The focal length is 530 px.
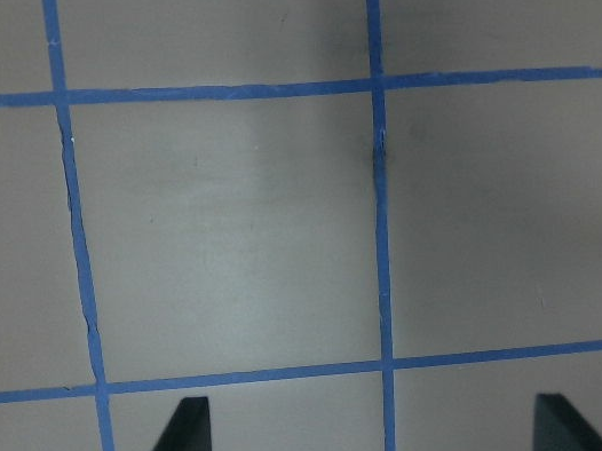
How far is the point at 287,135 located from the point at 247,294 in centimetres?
13.4

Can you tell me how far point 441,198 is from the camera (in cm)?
43.3

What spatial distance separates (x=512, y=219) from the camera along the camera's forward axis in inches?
17.27

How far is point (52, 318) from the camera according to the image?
1.441 ft

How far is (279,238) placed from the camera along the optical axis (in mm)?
434

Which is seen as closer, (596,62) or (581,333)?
(596,62)

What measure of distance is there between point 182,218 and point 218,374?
13.7cm

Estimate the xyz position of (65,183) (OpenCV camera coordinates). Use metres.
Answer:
(-0.182, -0.032, 0.420)

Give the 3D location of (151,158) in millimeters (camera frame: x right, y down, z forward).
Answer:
(-116, -52, 418)

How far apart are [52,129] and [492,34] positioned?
13.73 inches

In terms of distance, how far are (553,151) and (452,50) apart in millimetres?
119

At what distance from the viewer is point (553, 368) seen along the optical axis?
0.466 meters

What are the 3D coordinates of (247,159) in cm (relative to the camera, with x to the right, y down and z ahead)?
(-4.2, -5.2, 42.1)

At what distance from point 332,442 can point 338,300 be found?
0.130m

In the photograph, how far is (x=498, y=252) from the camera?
0.444 metres

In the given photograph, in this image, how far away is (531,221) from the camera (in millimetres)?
440

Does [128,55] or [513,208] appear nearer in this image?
[128,55]

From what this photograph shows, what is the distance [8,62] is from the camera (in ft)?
1.316

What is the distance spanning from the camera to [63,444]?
46.0 cm

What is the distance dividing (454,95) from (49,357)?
1.284 feet

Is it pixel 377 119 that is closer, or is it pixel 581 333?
pixel 377 119

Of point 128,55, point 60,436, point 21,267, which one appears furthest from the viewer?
point 60,436

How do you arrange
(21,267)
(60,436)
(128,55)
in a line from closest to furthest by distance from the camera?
1. (128,55)
2. (21,267)
3. (60,436)
